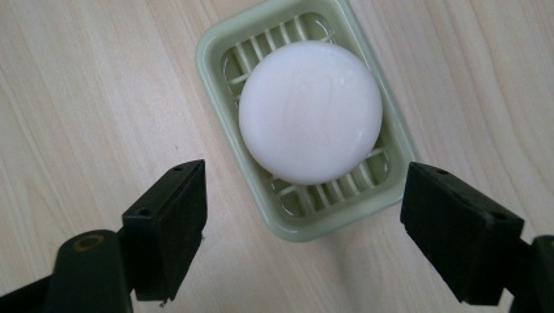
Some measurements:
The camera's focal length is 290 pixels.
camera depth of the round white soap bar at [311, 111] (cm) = 12
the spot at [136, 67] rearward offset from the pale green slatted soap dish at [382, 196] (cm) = 4
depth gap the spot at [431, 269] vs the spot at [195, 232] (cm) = 9
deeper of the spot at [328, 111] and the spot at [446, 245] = spot at [328, 111]
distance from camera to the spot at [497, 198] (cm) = 17
